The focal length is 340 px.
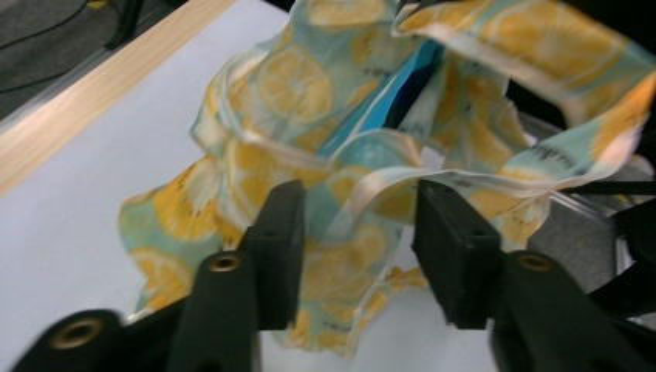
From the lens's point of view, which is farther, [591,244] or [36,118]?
[591,244]

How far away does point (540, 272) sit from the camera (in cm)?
6.5

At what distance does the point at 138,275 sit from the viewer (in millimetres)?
309

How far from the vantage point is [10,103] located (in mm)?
1033

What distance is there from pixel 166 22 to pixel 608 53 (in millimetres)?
523

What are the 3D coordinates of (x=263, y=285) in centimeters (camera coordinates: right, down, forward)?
(-1.3, 2.1, 7.0)

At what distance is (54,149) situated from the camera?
355 millimetres

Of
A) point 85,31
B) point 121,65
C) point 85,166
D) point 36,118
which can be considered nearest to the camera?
point 85,166

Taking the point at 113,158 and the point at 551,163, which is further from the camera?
the point at 113,158

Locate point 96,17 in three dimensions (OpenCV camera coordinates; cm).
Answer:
(-86.5, -62.8, 124.3)

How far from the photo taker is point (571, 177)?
0.333ft

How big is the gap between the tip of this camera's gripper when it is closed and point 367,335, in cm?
25.4

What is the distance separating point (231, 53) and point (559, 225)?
1404 millimetres

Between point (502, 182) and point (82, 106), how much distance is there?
0.451 metres

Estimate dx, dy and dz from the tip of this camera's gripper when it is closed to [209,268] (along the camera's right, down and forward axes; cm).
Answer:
(-3.2, 0.8, -5.0)

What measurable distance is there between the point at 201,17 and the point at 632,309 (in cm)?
79.6

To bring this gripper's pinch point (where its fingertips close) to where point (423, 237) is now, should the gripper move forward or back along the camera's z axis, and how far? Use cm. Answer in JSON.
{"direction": "back", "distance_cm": 2.2}

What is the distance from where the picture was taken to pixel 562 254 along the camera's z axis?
126.9 centimetres

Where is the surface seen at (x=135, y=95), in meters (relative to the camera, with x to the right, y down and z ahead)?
(-0.228, -0.107, 0.394)

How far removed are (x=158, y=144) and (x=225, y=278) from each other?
36.1 centimetres

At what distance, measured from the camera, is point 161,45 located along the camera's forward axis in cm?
44.7

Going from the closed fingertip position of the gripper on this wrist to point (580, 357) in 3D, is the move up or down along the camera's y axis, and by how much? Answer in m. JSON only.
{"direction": "down", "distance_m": 0.017}

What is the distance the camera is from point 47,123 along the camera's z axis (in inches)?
14.63

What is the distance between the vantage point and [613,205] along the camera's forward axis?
1431mm

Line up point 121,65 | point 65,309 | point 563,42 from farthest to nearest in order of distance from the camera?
point 121,65, point 65,309, point 563,42

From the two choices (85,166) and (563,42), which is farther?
(85,166)

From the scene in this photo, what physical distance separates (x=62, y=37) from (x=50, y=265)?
4.132ft
